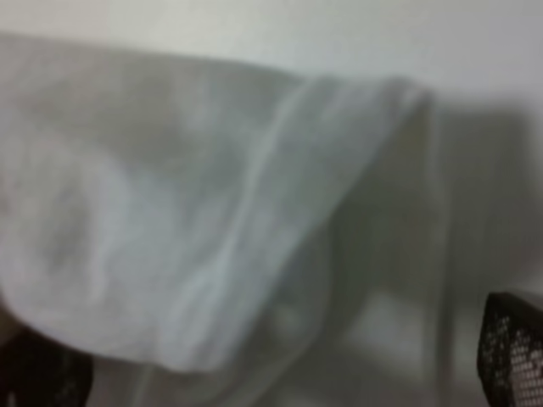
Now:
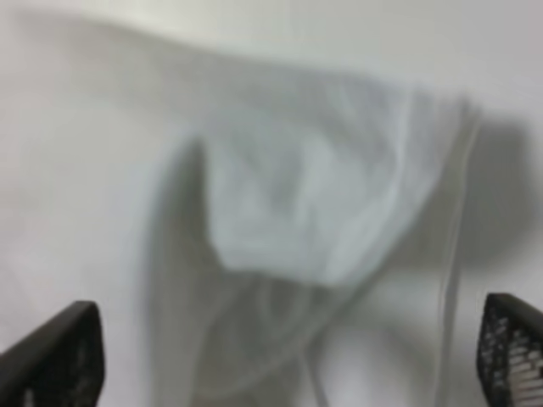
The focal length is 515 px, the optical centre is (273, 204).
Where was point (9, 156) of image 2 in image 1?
out of view
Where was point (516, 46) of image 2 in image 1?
[508, 31]
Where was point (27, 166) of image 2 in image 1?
out of view
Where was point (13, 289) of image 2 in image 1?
out of view
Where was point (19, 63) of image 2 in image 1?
out of view
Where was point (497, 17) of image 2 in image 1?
out of view
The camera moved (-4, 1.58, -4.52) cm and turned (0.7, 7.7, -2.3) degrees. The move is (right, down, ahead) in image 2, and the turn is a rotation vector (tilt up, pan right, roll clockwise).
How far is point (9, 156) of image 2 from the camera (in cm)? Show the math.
Same point in image 1: out of view, so can't triangulate
Depth ~ 22.0 cm
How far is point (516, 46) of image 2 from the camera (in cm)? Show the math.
Same point in image 1: (508, 31)
Lens distortion: small
Without the rotation = (508, 31) rotated by (-0.7, -7.7, 2.3) degrees = (434, 54)
Parallax in x = 434 - 516 = -82 px
Pixels from centre = 434 - 273 = 161 px
Depth = (focal length * move right - pixels from centre * move ahead) / parallax = (515 * (-4) - 161 * (-4.52)) / (-82) = (-2060 - (-727.72)) / (-82) = -1332.28 / (-82) = 16.2 cm
